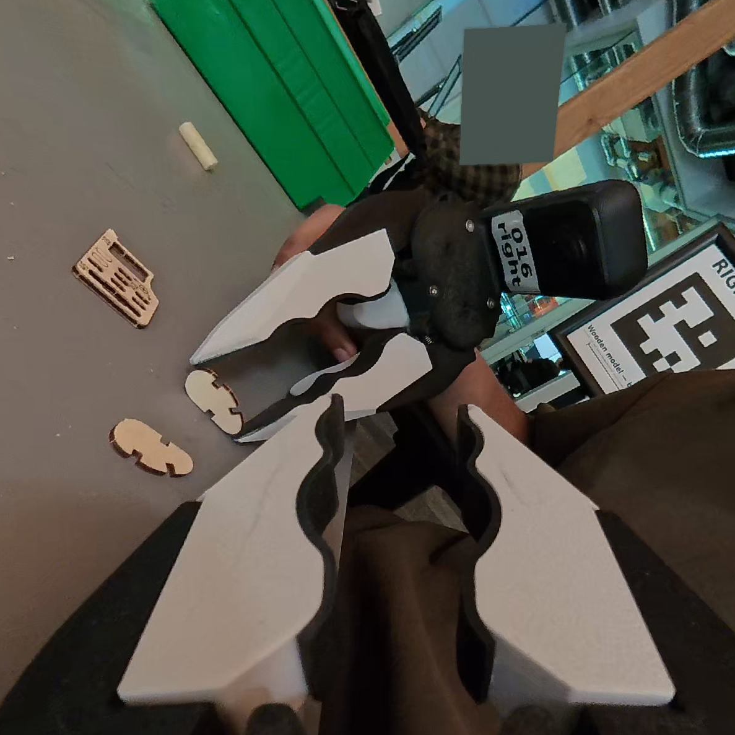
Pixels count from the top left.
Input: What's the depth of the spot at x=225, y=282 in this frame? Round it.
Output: It's about 0.29 m away.
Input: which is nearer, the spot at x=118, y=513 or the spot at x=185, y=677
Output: I'd say the spot at x=185, y=677.
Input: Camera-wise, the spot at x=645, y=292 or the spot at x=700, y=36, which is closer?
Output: The spot at x=645, y=292 is closer to the camera.
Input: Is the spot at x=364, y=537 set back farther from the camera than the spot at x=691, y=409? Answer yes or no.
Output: No
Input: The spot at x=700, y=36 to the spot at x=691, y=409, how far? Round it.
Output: They're about 2.95 m apart.
